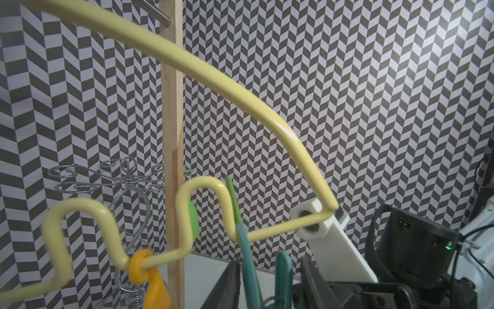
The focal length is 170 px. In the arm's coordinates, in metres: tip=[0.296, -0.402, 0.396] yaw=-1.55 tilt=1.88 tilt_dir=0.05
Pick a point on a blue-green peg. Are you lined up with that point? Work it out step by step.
Blue-green peg: at (247, 254)
Where the gripper would land if it went straight down: (261, 263)
Error right in the picture ≈ -0.008 m
Error up in the picture ≈ -0.007 m (measured parallel to the ground, though from here the point appears above the landing spot)
Picture right, in the arm's axes = (cos(yaw), sin(yaw)) = (cos(-1.55), sin(-1.55)) = (0.021, -1.000)
Picture up, in the arm's axes = (-sin(yaw), cos(yaw)) = (1.000, 0.021)
Move = error right × picture right + error up × picture up = -0.008 × (0.021, -1.000) + (-0.007) × (1.000, 0.021) = (-0.007, 0.008) m
New position = tip + move = (0.296, -0.402) + (-0.007, 0.008) = (0.289, -0.394) m
Distance to move = √((-0.007)² + 0.008²) = 0.011 m
Lined up (within 0.02 m)? 0.011 < 0.02, so yes
